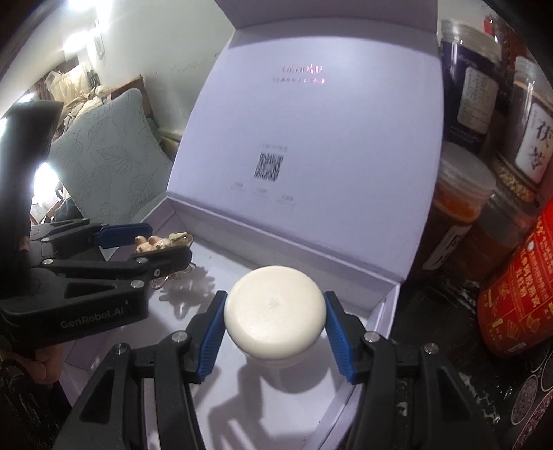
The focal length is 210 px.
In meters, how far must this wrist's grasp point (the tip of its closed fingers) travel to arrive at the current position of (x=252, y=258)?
0.069

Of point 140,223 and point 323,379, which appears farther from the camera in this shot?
point 140,223

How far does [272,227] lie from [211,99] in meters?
0.147

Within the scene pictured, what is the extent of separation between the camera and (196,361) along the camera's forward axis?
6.5cm

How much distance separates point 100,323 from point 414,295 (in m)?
0.233

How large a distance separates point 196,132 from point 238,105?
0.169 feet

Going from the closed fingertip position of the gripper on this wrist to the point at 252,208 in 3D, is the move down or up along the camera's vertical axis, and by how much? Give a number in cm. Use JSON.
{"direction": "up", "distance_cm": 5.9}

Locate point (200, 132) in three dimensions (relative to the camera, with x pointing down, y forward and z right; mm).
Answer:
(-102, 176, -71)

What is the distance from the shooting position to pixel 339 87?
0.120m

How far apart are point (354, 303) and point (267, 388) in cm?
9.5

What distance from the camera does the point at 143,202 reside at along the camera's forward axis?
2.216 ft

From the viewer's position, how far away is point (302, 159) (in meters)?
0.135

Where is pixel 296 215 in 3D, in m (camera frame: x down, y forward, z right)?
(-0.016, 0.140, 0.014)

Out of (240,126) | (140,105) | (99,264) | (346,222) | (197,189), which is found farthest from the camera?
(140,105)

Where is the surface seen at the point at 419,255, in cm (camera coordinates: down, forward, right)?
(1.3, 15.0, 12.3)

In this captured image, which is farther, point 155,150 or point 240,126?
point 155,150

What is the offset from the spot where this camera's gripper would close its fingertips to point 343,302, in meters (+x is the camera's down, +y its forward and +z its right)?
(0.016, 0.036, 0.056)

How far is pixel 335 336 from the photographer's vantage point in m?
0.087

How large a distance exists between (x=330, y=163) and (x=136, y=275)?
0.136 metres

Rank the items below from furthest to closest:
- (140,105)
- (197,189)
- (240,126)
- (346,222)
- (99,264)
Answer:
(140,105)
(197,189)
(240,126)
(346,222)
(99,264)

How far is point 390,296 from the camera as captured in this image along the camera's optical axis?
120 millimetres

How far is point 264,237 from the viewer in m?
0.155

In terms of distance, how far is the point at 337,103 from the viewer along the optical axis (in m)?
0.122

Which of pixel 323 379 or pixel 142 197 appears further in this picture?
pixel 142 197

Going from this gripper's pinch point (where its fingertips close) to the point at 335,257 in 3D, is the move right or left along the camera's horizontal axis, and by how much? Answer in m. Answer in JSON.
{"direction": "right", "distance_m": 0.038}

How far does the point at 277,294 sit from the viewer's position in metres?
0.101

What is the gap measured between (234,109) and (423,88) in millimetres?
155
